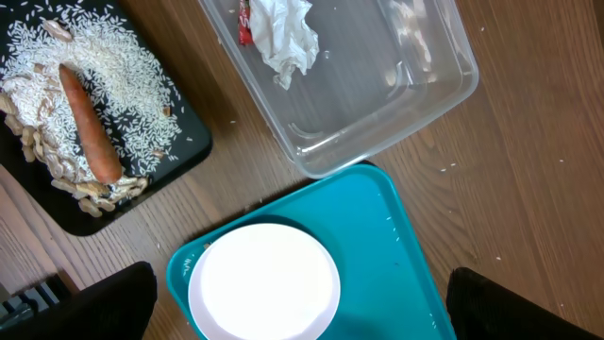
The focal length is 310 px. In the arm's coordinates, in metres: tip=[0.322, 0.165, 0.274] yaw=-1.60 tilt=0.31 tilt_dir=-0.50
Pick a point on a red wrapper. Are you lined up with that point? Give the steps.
Red wrapper: at (246, 41)
Spot straight below the gripper: (268, 158)
Error right in the image ~ -0.023 m
Error up in the image ~ 0.126 m
Image right, in the arm's axes = (cos(yaw), sin(yaw)) = (cos(-1.60), sin(-1.60)) = (-0.029, -1.000)
Image up, in the arm's axes = (-sin(yaw), cos(yaw)) = (1.000, -0.029)
Move = error right * image right + error up * image up = -0.023 * (-0.029, -1.000) + 0.126 * (1.000, -0.029) = (0.127, 0.019) m
Target = tip + move = (0.322, 0.165) + (0.127, 0.019) = (0.449, 0.184) m
Length of the move = sqrt(0.127**2 + 0.019**2) = 0.128 m
Lined up (within 0.02 m)? 0.128 >= 0.02, so no
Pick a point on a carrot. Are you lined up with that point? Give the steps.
Carrot: at (99, 150)
Spot straight below the gripper: (268, 158)
Error right in the image ~ -0.173 m
Error up in the image ~ 0.013 m
Image right, in the arm's axes = (cos(yaw), sin(yaw)) = (cos(-1.60), sin(-1.60)) = (-0.029, -1.000)
Image up, in the arm's axes = (-sin(yaw), cos(yaw)) = (1.000, -0.029)
Move = error right * image right + error up * image up = -0.173 * (-0.029, -1.000) + 0.013 * (1.000, -0.029) = (0.018, 0.173) m
Target = tip + move = (0.322, 0.165) + (0.018, 0.173) = (0.340, 0.338) m
Length of the move = sqrt(0.018**2 + 0.173**2) = 0.174 m
Lined up (within 0.02 m)? 0.174 >= 0.02, so no
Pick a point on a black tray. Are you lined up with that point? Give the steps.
Black tray: at (78, 223)
Spot straight below the gripper: (268, 158)
Error right in the image ~ -0.210 m
Error up in the image ~ -0.070 m
Image right, in the arm's axes = (cos(yaw), sin(yaw)) = (cos(-1.60), sin(-1.60)) = (-0.029, -1.000)
Image up, in the arm's axes = (-sin(yaw), cos(yaw)) = (1.000, -0.029)
Move = error right * image right + error up * image up = -0.210 * (-0.029, -1.000) + (-0.070) * (1.000, -0.029) = (-0.064, 0.212) m
Target = tip + move = (0.322, 0.165) + (-0.064, 0.212) = (0.258, 0.377) m
Length of the move = sqrt((-0.064)**2 + 0.212**2) = 0.221 m
Lined up (within 0.02 m)? 0.221 >= 0.02, so no
